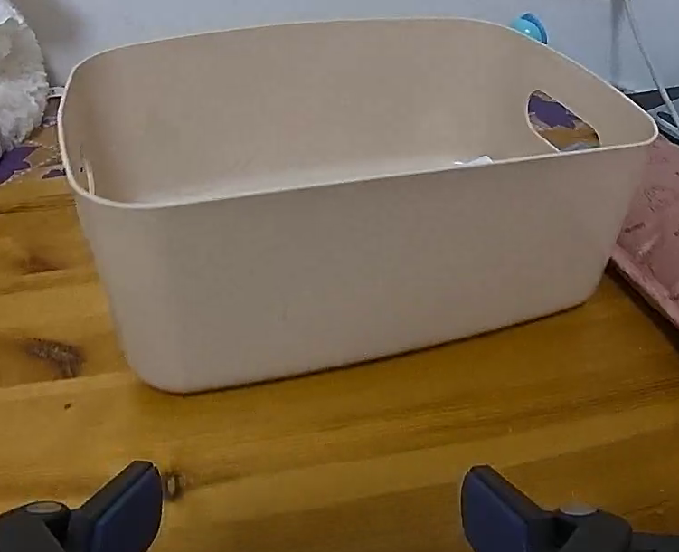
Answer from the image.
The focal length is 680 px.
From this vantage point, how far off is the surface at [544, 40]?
64.7 cm

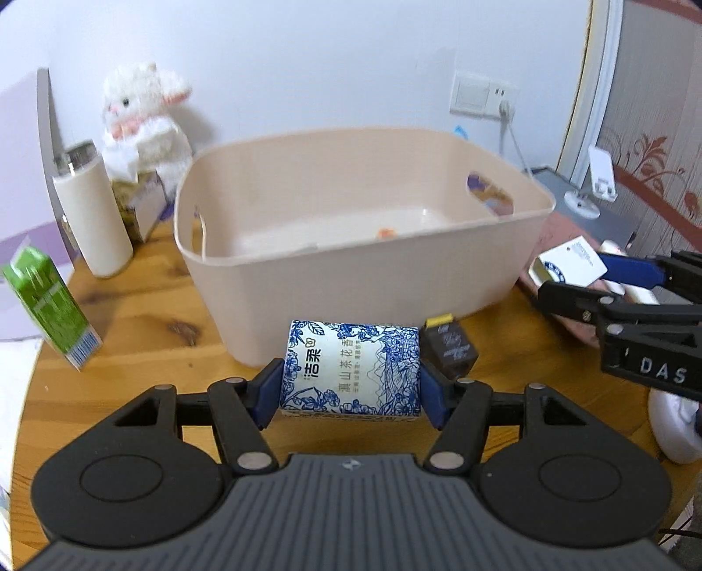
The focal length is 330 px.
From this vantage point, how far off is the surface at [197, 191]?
25.9 cm

